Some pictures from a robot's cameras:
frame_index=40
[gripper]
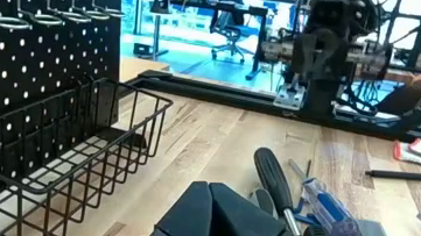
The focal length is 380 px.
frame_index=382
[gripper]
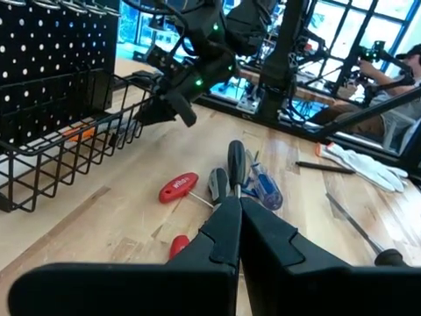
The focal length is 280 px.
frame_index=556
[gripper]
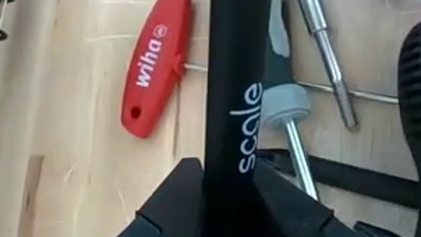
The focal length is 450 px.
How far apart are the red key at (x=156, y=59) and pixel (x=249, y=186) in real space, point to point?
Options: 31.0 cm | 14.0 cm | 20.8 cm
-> 14.0 cm
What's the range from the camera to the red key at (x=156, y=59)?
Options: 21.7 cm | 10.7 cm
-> 21.7 cm
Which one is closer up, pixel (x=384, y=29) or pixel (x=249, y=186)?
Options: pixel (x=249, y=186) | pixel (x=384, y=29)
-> pixel (x=249, y=186)
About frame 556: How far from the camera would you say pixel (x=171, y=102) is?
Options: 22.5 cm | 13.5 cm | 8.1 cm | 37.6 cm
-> 22.5 cm
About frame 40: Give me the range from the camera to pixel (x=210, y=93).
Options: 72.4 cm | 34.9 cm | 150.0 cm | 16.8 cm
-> 72.4 cm
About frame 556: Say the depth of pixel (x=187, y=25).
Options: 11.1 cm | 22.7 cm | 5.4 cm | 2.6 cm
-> 22.7 cm
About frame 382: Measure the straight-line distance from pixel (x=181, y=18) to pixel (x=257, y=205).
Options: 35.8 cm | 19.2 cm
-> 35.8 cm
